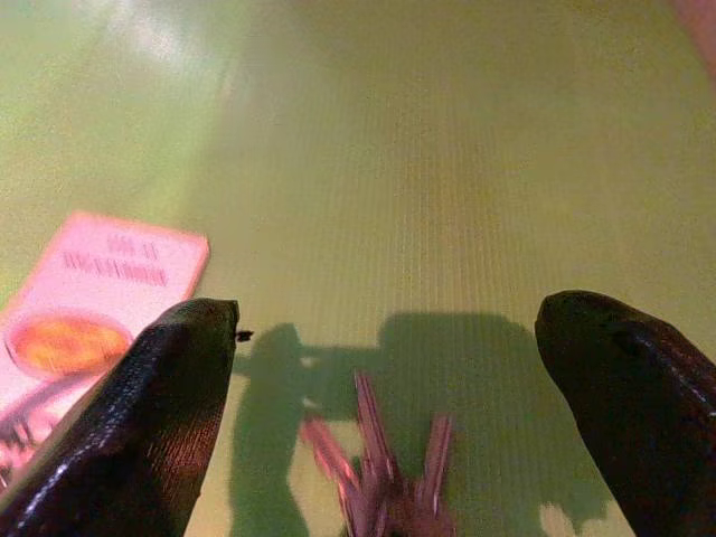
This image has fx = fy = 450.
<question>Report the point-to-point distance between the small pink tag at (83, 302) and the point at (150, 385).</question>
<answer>About 11.1 centimeters</answer>
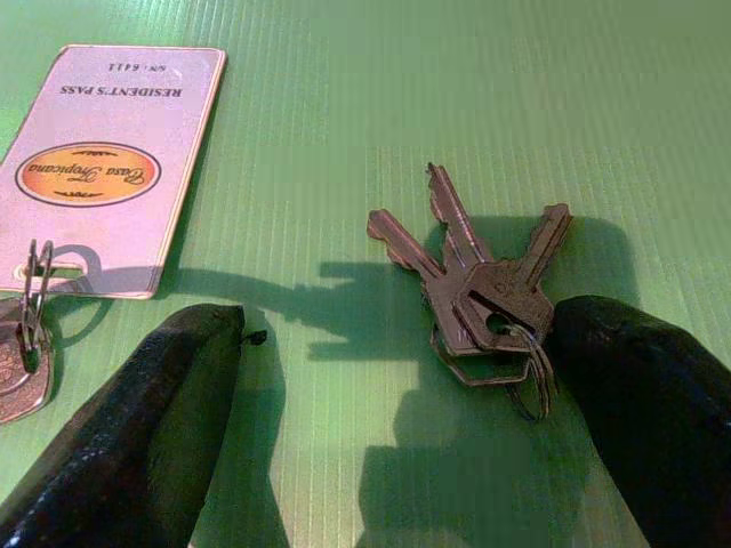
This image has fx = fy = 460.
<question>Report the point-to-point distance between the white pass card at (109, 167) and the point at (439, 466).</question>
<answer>About 11.7 centimeters</answer>
